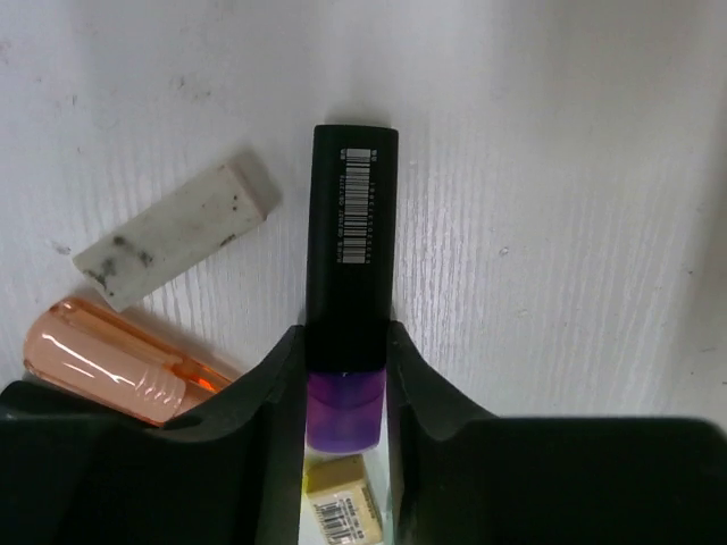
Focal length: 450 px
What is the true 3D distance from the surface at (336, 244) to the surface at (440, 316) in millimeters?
47 mm
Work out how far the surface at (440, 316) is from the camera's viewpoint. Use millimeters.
152 mm
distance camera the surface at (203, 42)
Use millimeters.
120 mm
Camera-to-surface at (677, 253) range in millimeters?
151 mm
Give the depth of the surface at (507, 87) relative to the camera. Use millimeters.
130 mm
